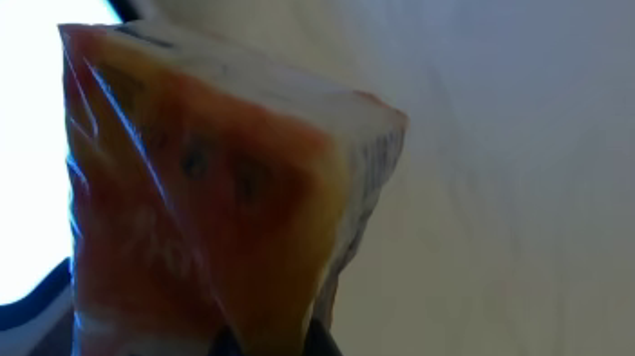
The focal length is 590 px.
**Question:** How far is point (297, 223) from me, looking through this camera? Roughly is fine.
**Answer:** 8 cm

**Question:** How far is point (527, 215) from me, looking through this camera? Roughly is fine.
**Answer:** 22 cm

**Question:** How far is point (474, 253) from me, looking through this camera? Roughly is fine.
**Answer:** 25 cm

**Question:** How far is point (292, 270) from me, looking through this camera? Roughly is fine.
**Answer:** 8 cm

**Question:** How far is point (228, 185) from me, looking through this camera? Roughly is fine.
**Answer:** 8 cm

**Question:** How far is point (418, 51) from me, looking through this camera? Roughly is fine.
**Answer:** 19 cm

